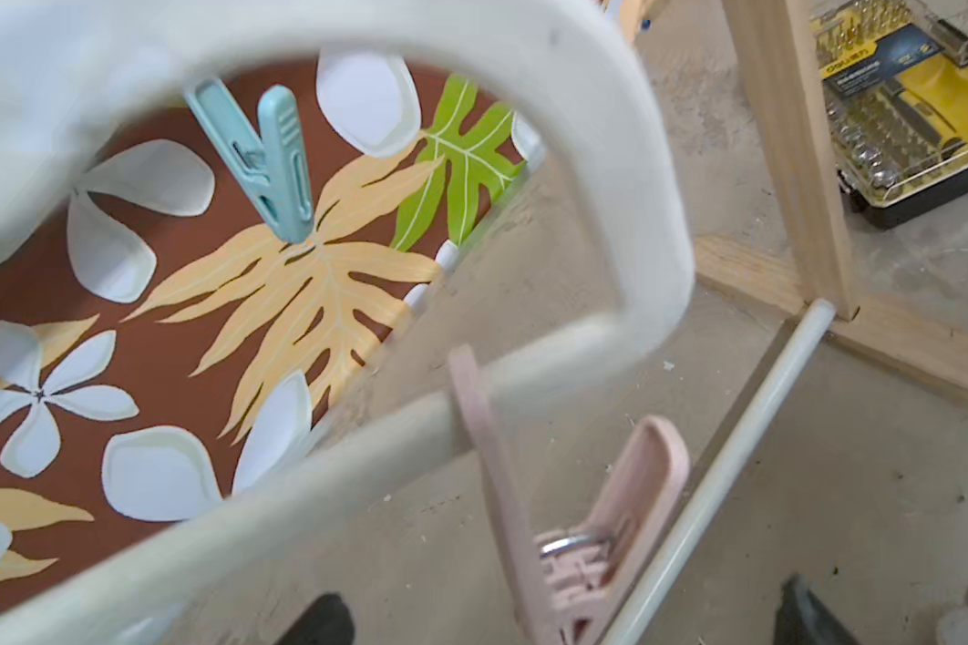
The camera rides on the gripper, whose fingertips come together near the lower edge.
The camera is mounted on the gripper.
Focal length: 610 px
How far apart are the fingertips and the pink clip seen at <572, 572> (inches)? 0.6 inches
